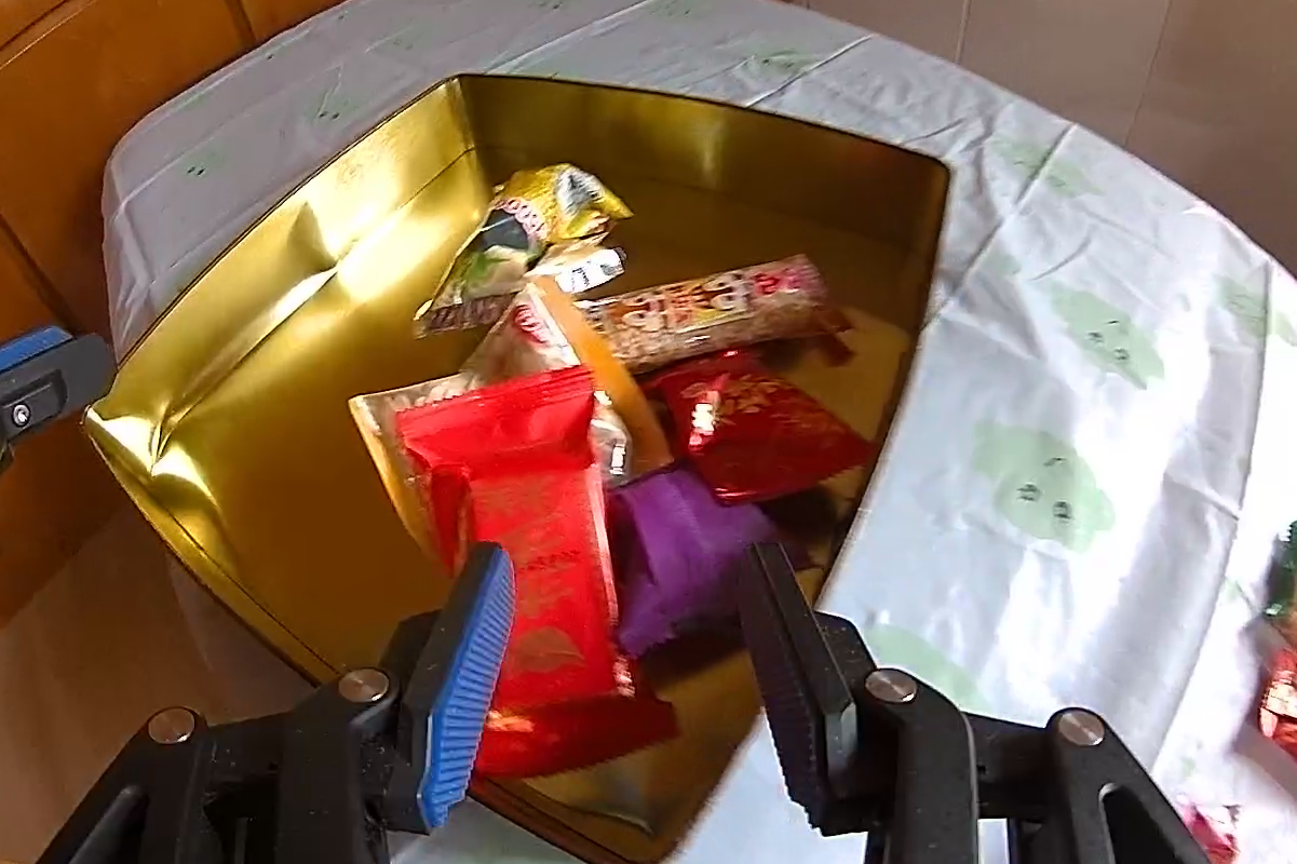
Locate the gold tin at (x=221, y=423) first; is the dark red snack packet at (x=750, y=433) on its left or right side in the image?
Right.
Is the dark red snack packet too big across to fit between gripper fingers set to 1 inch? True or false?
True.
